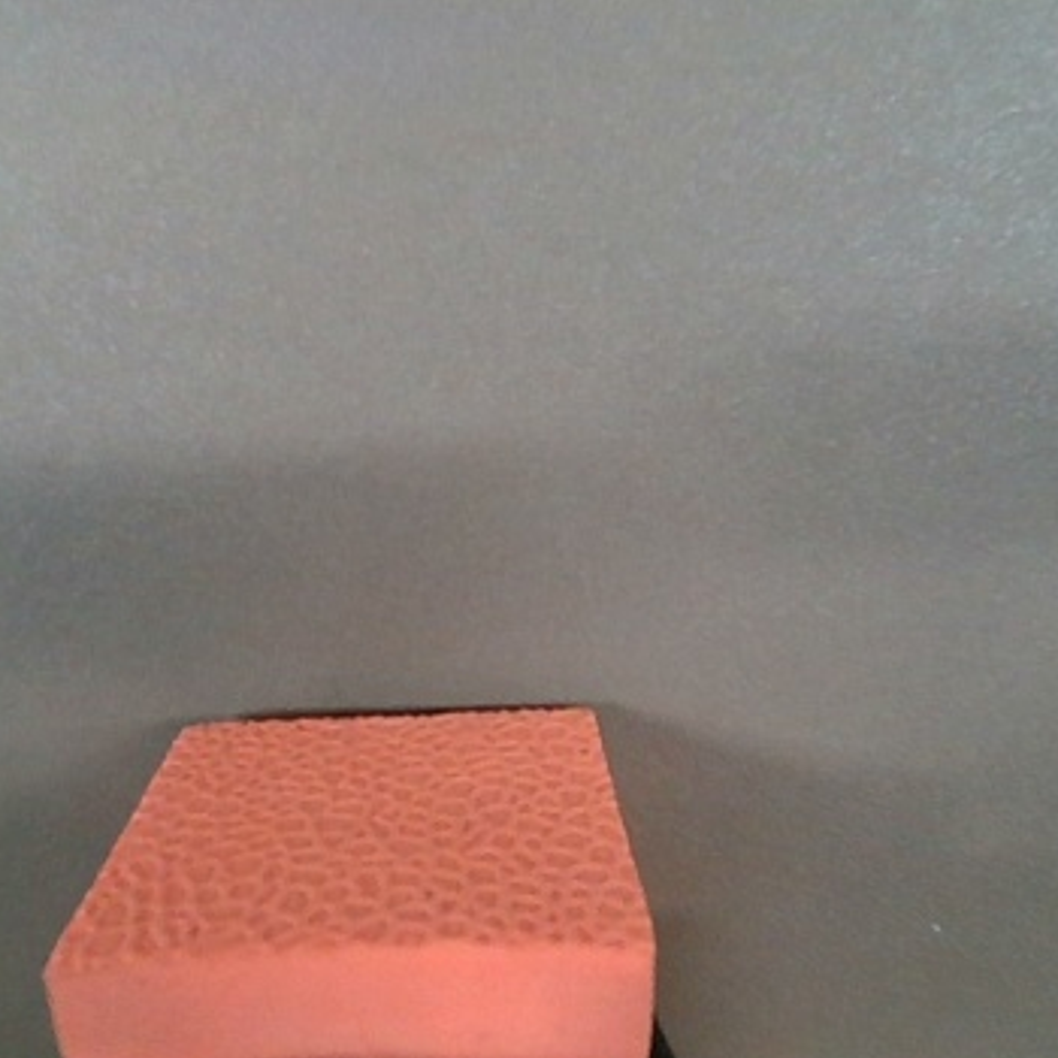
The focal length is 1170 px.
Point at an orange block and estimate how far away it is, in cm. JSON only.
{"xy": [352, 962], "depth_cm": 11.4}
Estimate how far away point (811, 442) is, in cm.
15.8
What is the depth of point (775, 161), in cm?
14.8
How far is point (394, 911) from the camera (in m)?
0.120
